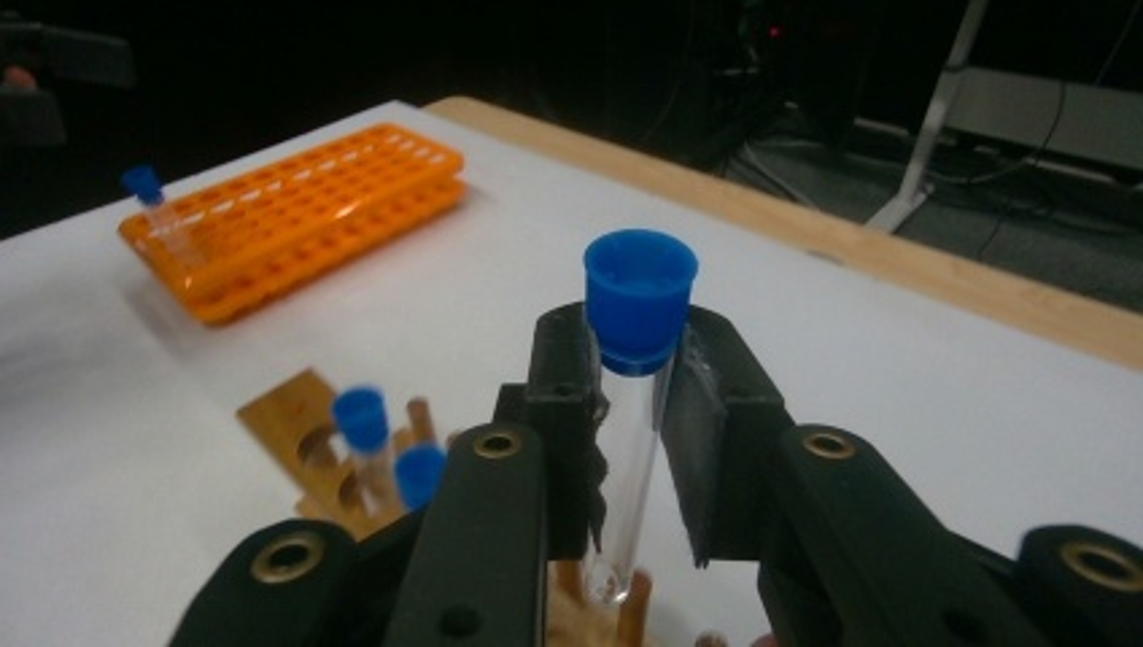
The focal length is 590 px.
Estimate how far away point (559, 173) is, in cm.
56.9
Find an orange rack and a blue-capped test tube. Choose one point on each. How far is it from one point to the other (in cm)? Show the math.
Orange rack: pixel (284, 222), depth ≈ 43.2 cm
Blue-capped test tube: pixel (640, 265), depth ≈ 8.3 cm
Difference in the image plane ≈ 23.1 cm
Depth difference = 43.2 - 8.3 = 34.9 cm
Straight-line distance = √(difference in the image plane² + depth difference²) = √(23.1² + 34.9²) = 41.9 cm
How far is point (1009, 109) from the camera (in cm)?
139.9
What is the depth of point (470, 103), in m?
0.767
